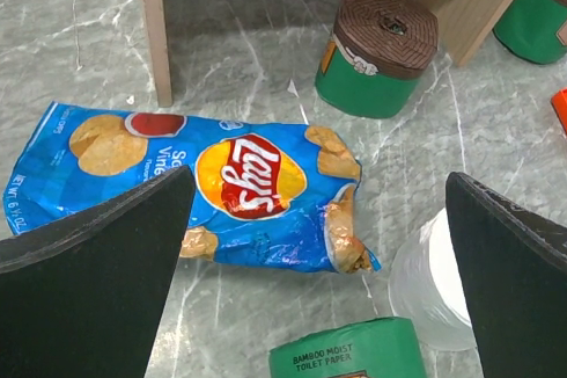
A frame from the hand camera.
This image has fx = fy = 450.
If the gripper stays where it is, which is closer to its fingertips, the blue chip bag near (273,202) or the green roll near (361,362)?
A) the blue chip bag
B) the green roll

B)

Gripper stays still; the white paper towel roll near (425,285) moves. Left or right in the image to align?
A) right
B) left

B)

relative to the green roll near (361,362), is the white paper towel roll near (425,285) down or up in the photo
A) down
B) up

B)

